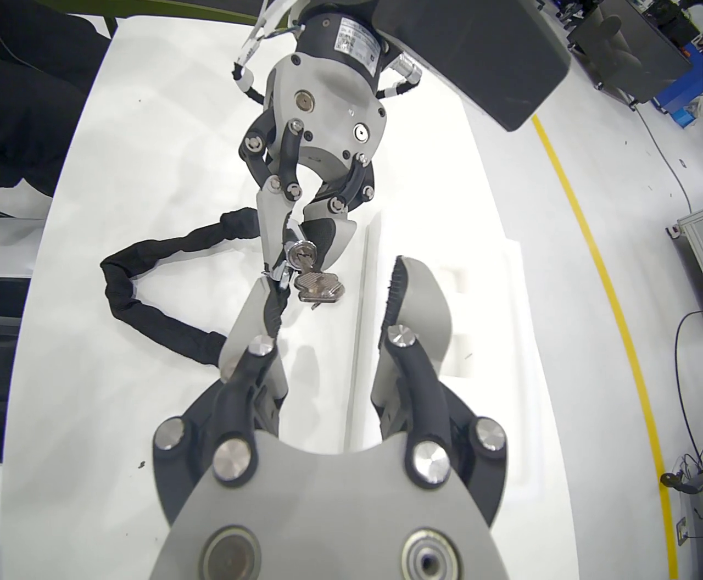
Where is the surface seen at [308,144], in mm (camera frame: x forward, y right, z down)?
(149, -18, -79)

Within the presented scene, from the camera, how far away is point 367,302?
0.30 metres

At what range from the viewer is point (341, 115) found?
15.7cm

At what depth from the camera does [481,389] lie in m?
0.28

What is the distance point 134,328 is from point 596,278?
2000 millimetres

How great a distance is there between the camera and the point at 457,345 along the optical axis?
300mm

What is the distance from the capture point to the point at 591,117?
2018 millimetres

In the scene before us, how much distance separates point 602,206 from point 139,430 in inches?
98.02

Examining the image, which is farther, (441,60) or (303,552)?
(441,60)

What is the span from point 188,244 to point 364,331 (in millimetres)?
212

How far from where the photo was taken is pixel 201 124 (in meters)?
0.34

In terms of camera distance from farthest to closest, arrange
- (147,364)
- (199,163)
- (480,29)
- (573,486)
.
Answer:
(573,486) > (199,163) > (147,364) > (480,29)

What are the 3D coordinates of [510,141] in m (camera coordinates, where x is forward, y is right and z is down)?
(1.535, 1.062, -0.875)

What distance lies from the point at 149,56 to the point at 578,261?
6.284ft

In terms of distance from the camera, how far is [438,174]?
0.41 metres

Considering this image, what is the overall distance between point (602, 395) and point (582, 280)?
0.58 meters

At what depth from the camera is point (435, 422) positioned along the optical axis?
0.07 metres

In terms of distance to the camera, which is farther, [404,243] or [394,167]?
[394,167]

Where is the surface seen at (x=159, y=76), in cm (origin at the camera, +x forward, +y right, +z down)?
(35.4, -25.7, -29.8)

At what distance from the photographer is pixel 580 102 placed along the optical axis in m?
2.05

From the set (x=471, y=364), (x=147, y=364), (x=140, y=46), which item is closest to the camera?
(x=147, y=364)

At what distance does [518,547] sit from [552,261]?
4.735 ft

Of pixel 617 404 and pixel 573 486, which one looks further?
pixel 617 404
